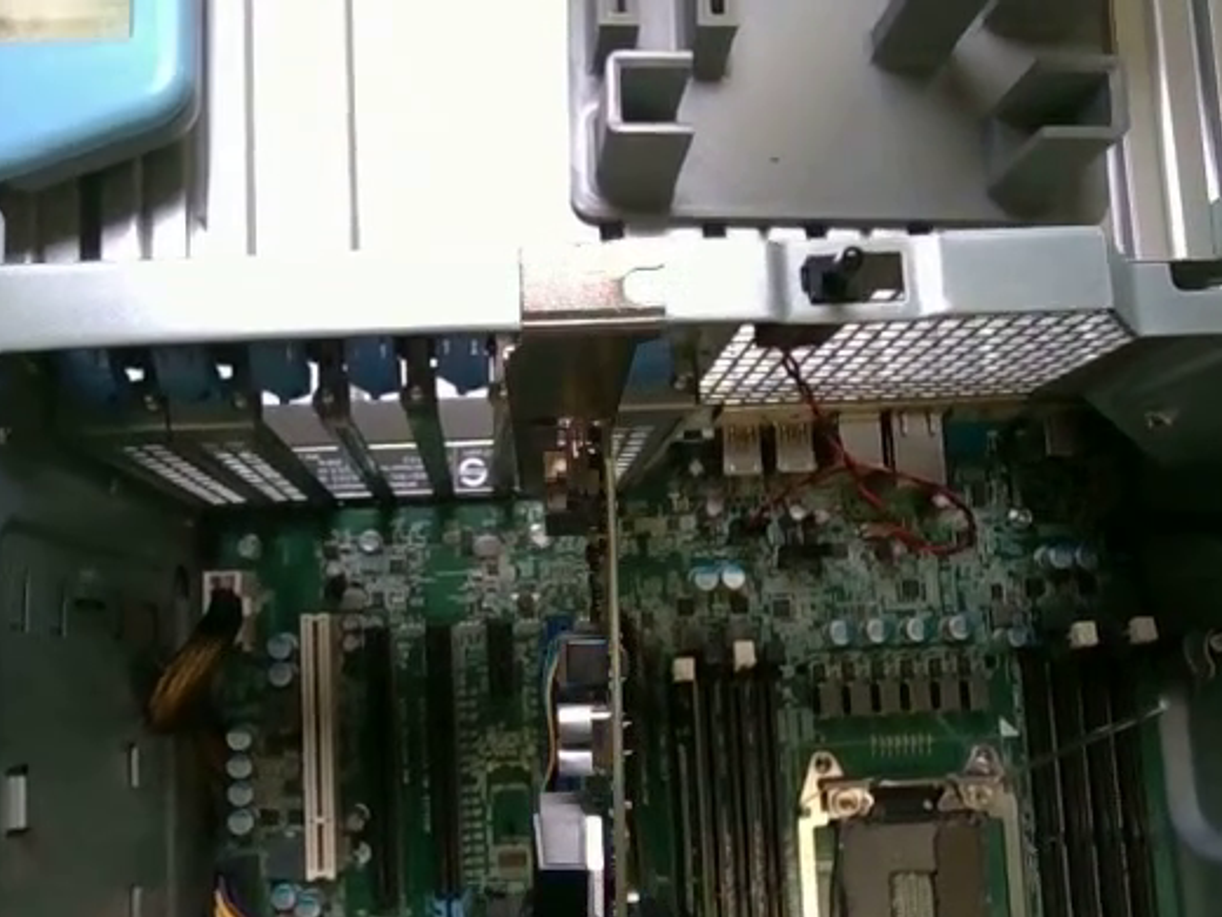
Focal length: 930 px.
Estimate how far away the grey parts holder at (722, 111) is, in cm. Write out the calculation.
True size ≈ 19.2 cm
Edge pixels: (574, 114), (1126, 114)
Size in the image = 1126 - 574 = 552 px
Distance = focal length × true size / size in the image = 930 × 19.2 / 552 = 32.3 cm
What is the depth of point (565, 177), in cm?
35.4
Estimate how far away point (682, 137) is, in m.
0.315
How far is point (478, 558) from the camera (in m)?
0.320
